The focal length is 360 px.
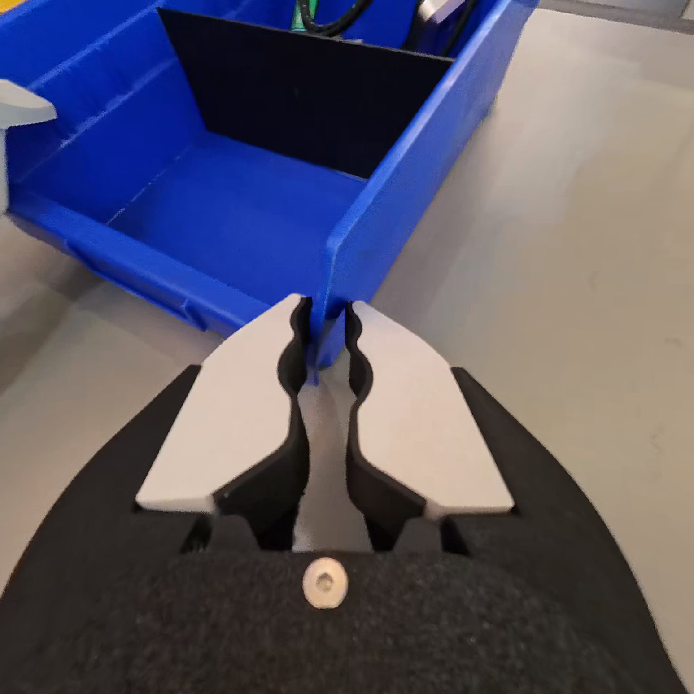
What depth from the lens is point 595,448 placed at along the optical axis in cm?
16.4

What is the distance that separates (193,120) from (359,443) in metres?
0.286

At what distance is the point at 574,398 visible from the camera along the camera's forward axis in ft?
0.571

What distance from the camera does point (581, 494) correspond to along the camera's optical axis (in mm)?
68

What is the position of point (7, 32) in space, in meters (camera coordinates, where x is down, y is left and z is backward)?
(-0.150, 0.162, -0.158)

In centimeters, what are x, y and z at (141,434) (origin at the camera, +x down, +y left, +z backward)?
(1.8, 4.3, -7.3)

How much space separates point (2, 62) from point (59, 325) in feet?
0.431

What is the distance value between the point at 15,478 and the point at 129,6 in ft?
0.862

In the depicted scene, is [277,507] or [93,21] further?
[93,21]

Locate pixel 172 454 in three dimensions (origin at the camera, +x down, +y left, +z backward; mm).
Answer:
(21, 34, -69)

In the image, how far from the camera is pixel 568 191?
0.231m

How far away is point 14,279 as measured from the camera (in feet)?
0.713

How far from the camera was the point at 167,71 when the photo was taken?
0.736 feet

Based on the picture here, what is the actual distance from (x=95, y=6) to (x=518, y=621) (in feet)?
0.991

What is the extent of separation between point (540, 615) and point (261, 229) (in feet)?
0.726

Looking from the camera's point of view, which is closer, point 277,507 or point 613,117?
point 277,507

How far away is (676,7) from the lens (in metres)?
0.320

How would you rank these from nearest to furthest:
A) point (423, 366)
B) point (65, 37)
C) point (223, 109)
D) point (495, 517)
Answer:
point (495, 517)
point (423, 366)
point (65, 37)
point (223, 109)

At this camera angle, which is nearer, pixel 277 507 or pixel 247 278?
pixel 277 507

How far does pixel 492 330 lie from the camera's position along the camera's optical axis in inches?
7.51

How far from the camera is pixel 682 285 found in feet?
0.648

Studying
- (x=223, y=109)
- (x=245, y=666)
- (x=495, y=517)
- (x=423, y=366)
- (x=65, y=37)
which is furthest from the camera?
(x=223, y=109)

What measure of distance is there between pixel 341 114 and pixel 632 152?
7.69 inches
